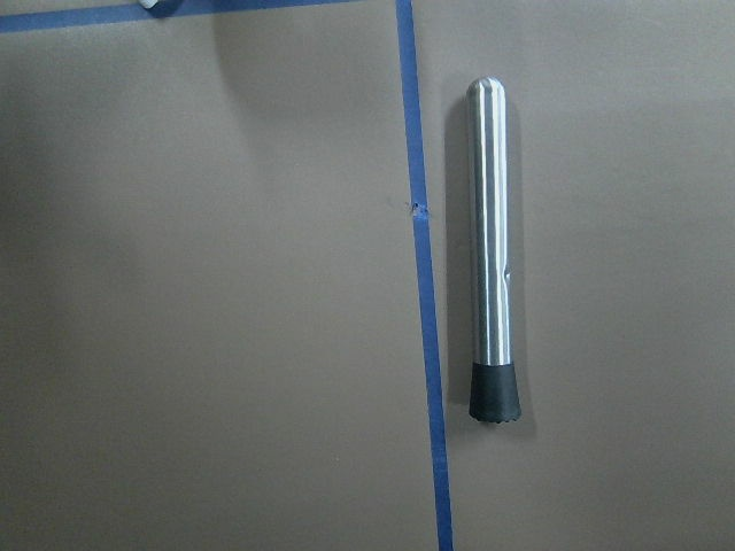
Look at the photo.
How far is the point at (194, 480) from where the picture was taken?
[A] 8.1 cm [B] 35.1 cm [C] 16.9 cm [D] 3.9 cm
[B] 35.1 cm
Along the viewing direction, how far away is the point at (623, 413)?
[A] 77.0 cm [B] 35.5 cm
[B] 35.5 cm
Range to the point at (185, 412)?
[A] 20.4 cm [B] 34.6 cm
[B] 34.6 cm
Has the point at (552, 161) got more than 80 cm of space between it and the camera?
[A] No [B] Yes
[A] No
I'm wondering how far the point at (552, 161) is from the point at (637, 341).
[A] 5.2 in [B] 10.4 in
[A] 5.2 in
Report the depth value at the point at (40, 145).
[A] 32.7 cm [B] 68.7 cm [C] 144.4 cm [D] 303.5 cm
[A] 32.7 cm
